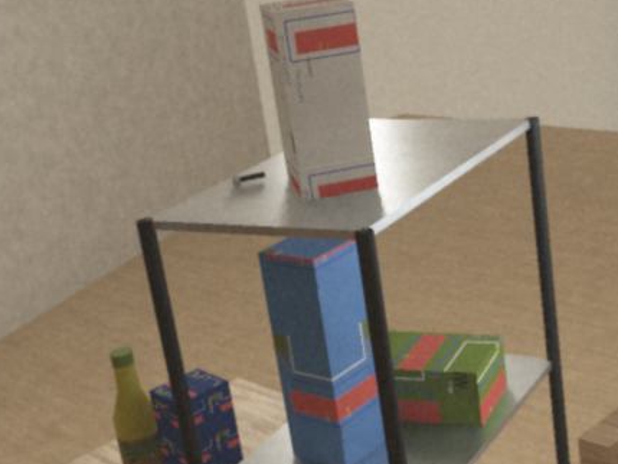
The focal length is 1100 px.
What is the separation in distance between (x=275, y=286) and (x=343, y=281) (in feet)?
0.201

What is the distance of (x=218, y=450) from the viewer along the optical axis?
1.423 m

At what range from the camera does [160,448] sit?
1523 millimetres

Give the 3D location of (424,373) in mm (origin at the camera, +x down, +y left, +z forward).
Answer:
(137, -111, 1060)

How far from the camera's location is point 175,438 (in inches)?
55.58

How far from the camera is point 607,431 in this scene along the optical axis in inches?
22.86

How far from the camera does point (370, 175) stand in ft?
3.023

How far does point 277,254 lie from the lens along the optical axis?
3.229 ft

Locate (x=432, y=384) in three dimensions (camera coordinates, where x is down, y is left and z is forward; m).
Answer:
(0.147, -0.120, 1.060)

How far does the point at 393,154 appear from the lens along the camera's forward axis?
3.370 feet

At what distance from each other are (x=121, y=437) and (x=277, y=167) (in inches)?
24.00

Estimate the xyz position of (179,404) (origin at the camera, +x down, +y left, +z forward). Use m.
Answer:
(0.151, 0.113, 0.984)

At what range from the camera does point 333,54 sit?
88.8cm

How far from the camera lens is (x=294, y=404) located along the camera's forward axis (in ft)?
3.394
